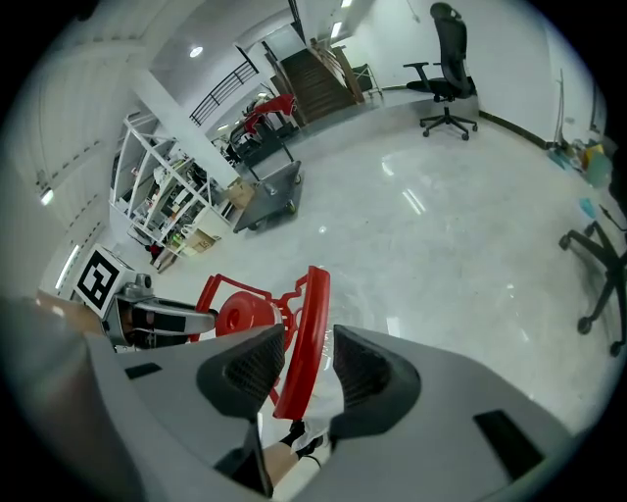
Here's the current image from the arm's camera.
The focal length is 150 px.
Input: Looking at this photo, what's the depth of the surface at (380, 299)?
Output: That's 21.8 in.
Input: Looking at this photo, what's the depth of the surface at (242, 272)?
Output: That's 44.8 in.
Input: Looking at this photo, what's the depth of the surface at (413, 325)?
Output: That's 17.4 in.
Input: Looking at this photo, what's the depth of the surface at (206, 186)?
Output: That's 68.4 in.
